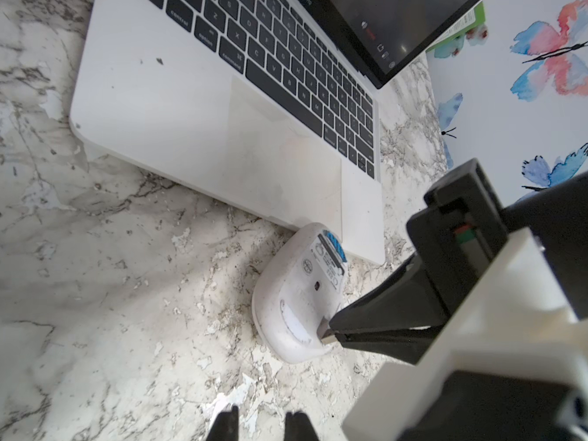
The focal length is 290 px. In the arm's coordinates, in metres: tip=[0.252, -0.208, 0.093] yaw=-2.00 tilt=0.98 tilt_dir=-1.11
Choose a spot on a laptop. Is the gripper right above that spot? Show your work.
Laptop: at (226, 92)
Where the gripper would land: (261, 425)
Error right in the picture ≈ 0.031 m (measured parallel to the ground, though from here the point appears left of the landing spot)
Error up in the picture ≈ 0.180 m
Picture right, in the arm's axes = (cos(yaw), sin(yaw)) = (cos(-2.00), sin(-2.00)) = (-0.416, -0.909)
Picture up, in the arm's axes = (-sin(yaw), cos(yaw)) = (0.909, -0.416)
Move = error right × picture right + error up × picture up = 0.031 × (-0.416, -0.909) + 0.180 × (0.909, -0.416) = (0.151, -0.103) m
New position = tip + move = (0.252, -0.208) + (0.151, -0.103) = (0.403, -0.311) m
Length of the move = √(0.151² + (-0.103)²) = 0.183 m
Lined up (within 0.02 m)? 0.183 ≥ 0.02, so no
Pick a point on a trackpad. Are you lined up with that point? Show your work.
Trackpad: at (281, 174)
Where the gripper would land: (261, 425)
Error right in the picture ≈ 0.087 m
Error up in the picture ≈ 0.142 m
Picture right, in the arm's axes = (cos(yaw), sin(yaw)) = (cos(-2.00), sin(-2.00)) = (-0.416, -0.909)
Picture up, in the arm's axes = (-sin(yaw), cos(yaw)) = (0.909, -0.416)
Move = error right × picture right + error up × picture up = 0.087 × (-0.416, -0.909) + 0.142 × (0.909, -0.416) = (0.093, -0.138) m
New position = tip + move = (0.252, -0.208) + (0.093, -0.138) = (0.345, -0.346) m
Length of the move = √(0.093² + (-0.138)²) = 0.166 m
Lined up (within 0.02 m)? 0.166 ≥ 0.02, so no
